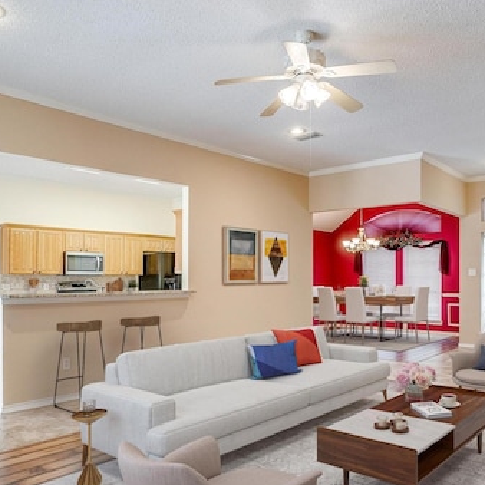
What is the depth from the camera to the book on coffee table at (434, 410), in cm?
305.7
